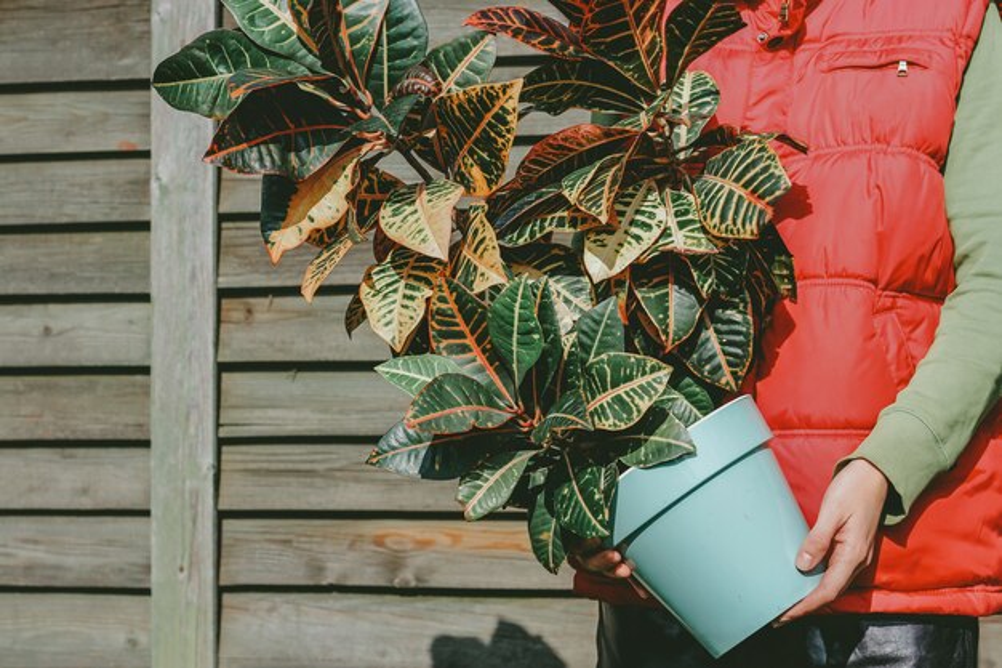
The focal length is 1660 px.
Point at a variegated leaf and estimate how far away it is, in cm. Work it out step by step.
Position in the image: (468, 338)
Edges: (436, 284), (509, 406)
Apparent span = √((509 − 436)² + (406 − 284)²) = 142 px
True span ≈ 14.6 cm
Depth = focal length × true span / apparent span = 1660 × 14.6 / 142 = 170.7 cm
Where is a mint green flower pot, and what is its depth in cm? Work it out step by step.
Position in the image: (717, 531)
Edges: (708, 415), (724, 652)
Apparent span = √((724 − 708)² + (652 − 415)²) = 238 px
True span ≈ 23.4 cm
Depth = focal length × true span / apparent span = 1660 × 23.4 / 238 = 163.2 cm
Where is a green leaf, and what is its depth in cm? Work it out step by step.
Position in the image: (215, 72)
Edges: (154, 88), (298, 63)
Apparent span = √((298 − 154)² + (88 − 63)²) = 146 px
True span ≈ 15.1 cm
Depth = focal length × true span / apparent span = 1660 × 15.1 / 146 = 171.7 cm
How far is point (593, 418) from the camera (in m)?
1.65
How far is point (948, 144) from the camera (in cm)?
169.1
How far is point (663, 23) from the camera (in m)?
1.71
